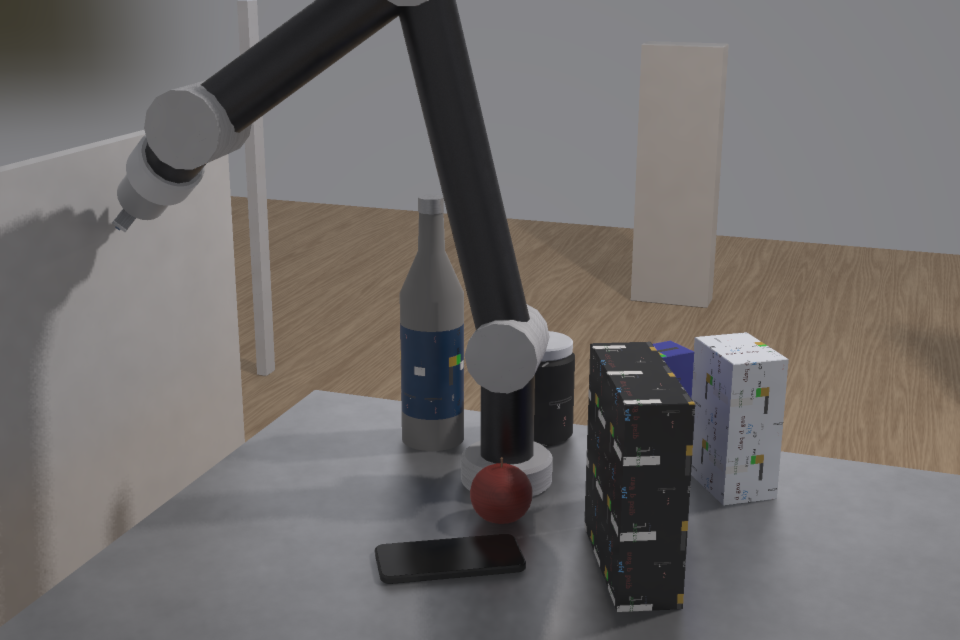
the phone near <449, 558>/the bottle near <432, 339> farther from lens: The bottle.
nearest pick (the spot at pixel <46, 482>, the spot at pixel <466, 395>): The spot at pixel <46, 482>.
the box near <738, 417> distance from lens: 1.31 metres.
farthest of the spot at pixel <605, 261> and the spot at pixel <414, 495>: The spot at pixel <605, 261>.
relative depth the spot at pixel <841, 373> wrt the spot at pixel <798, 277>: -1.11 metres.
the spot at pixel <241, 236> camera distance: 5.77 metres.
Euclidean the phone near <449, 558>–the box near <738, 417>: 0.35 metres.
